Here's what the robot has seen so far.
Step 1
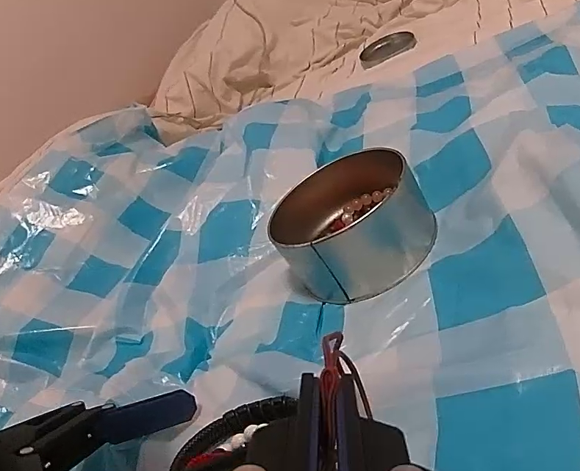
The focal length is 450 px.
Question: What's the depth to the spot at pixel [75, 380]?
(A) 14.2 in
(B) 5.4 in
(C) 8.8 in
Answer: (A) 14.2 in

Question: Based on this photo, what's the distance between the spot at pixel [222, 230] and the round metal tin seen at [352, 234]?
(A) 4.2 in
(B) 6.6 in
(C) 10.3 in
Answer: (B) 6.6 in

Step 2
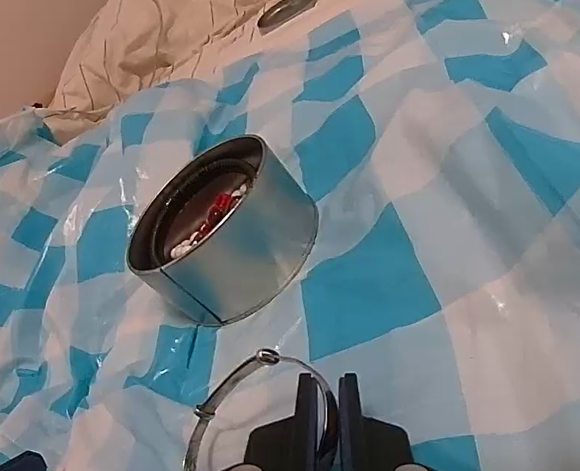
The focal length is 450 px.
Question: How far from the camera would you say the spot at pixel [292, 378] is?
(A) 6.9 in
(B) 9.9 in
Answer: (A) 6.9 in

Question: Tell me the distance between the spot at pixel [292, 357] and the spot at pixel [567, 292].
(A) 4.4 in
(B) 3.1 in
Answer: (A) 4.4 in

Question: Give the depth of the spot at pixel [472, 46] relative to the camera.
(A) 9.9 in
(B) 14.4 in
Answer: (A) 9.9 in

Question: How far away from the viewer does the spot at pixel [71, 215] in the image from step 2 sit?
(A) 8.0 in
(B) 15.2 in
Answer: (B) 15.2 in

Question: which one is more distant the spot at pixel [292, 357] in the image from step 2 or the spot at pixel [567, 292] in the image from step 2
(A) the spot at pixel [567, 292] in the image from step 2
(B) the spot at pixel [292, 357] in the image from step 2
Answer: (B) the spot at pixel [292, 357] in the image from step 2

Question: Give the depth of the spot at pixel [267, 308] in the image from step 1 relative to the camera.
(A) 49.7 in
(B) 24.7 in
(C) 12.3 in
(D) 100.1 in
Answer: (C) 12.3 in

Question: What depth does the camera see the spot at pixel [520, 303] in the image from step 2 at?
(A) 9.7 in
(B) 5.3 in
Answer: (B) 5.3 in

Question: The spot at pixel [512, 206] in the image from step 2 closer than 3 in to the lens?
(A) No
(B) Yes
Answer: (A) No

